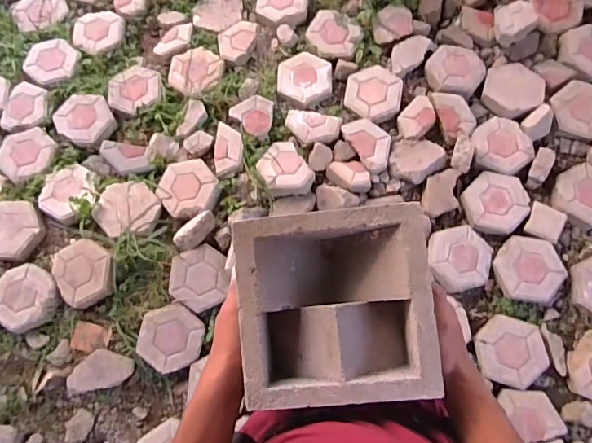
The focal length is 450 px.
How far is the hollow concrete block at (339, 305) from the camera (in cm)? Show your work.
Edge pixels: (239, 316), (433, 301)
Real size ≈ 21.0 cm
Apparent size = √((433 − 239)² + (316 − 301)²) = 195 px
Depth = focal length × real size ÷ apparent size = 450 × 21.0 ÷ 195 = 48.5 cm
